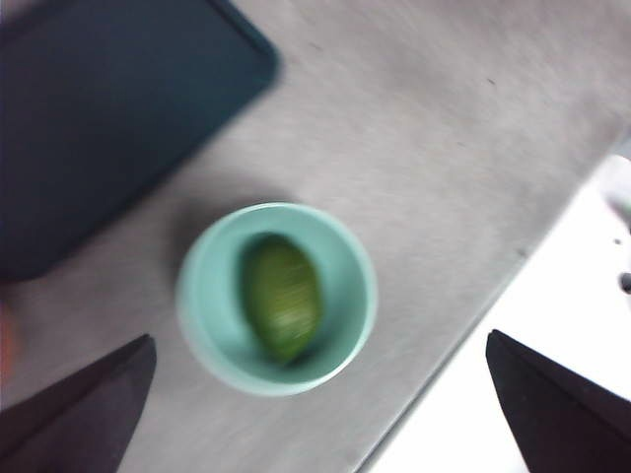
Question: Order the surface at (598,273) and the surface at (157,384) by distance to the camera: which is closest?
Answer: Should be the surface at (157,384).

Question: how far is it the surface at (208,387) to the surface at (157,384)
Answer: Looks like 34 millimeters.

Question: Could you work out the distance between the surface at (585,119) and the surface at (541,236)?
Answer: Somewhere around 133 millimeters.

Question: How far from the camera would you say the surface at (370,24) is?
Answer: Roughly 404 millimeters.

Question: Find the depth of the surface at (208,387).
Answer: Estimated at 315 millimeters.

